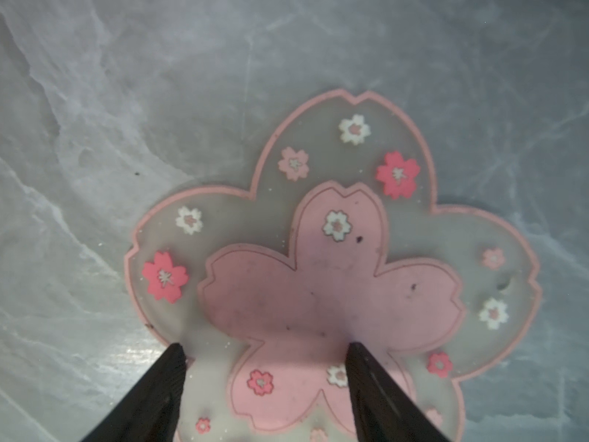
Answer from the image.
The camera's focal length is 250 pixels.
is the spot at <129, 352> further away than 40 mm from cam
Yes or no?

yes

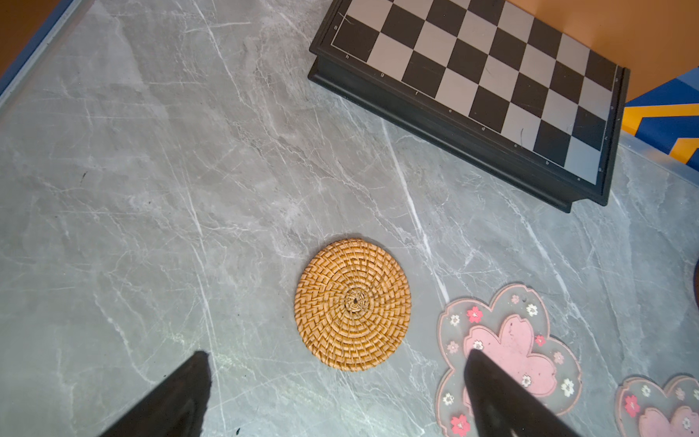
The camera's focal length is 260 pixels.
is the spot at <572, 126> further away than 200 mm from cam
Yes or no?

yes

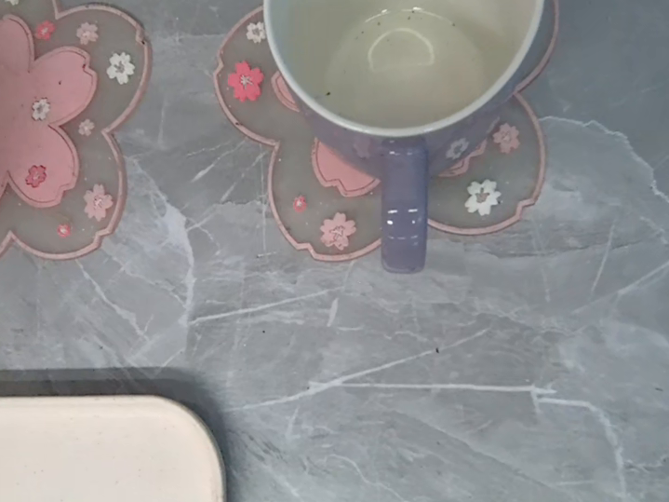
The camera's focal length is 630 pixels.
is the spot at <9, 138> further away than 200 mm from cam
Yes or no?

yes

